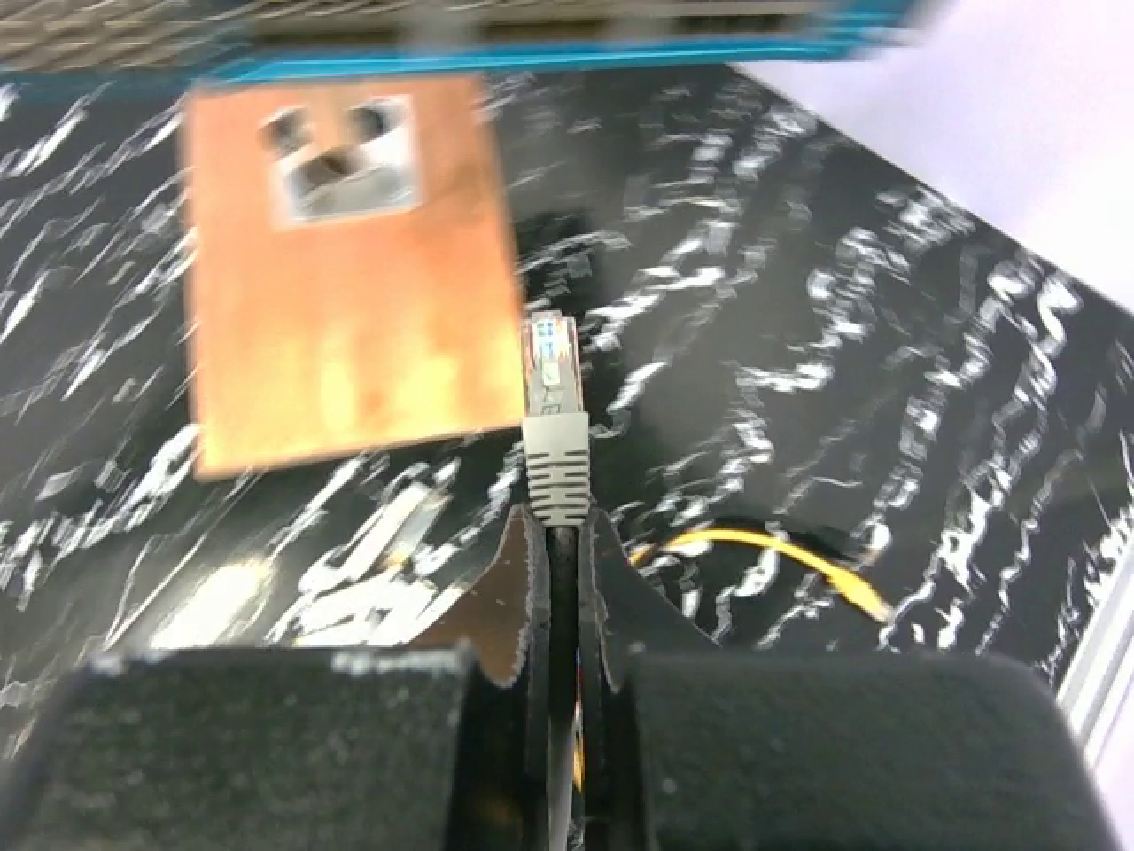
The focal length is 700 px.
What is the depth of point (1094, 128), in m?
0.452
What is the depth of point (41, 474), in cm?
44.8
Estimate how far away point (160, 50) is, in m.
0.196
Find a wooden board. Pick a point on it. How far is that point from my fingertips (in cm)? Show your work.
Where the fingertips would meet: pixel (565, 523), depth ≈ 14.9 cm
Wooden board: pixel (360, 332), depth ≈ 47.8 cm
Ahead = object depth − fingertip depth = 47.8 − 14.9 = 32.9 cm
Right of the fingertips ≈ -14.5 cm
Down from the fingertips ≈ -8.9 cm
Distance = √(ahead² + right² + down²) = √(32.9² + (-14.5)² + (-8.9)²) = 37.0 cm
